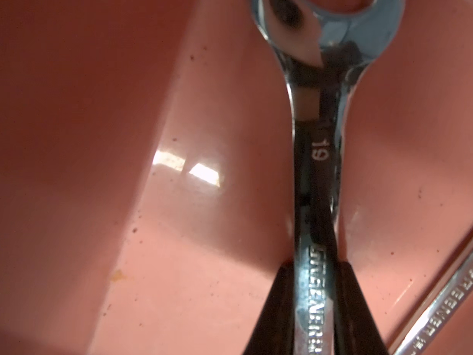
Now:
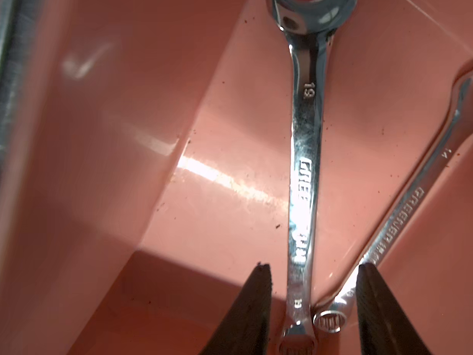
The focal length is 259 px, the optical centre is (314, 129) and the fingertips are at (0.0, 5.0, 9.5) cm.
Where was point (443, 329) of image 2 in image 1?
out of view
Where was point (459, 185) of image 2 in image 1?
out of view
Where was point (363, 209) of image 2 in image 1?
[389, 296]
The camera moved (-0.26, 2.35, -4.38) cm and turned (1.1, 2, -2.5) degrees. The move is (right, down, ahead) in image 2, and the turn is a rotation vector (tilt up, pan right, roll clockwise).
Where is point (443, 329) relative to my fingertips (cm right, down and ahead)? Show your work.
In image 1: out of view, so can't triangulate
Estimated depth ≈ 12.3 cm
Right of the camera ≈ 6.2 cm
Down from the camera ≈ 8.9 cm
Offset = (right, down, depth) - fingertips = (6.2, 8.9, 12.3) - (0.0, 5.0, 9.5) = (6.2, 3.9, 2.8) cm
Between the fingers? no
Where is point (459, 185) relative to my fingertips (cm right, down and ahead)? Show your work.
In image 1: out of view, so can't triangulate
Estimated depth ≈ 14.4 cm
Right of the camera ≈ 8.1 cm
Down from the camera ≈ 2.9 cm
Offset = (right, down, depth) - fingertips = (8.1, 2.9, 14.4) - (0.0, 5.0, 9.5) = (8.1, -2.1, 4.9) cm
Between the fingers? no
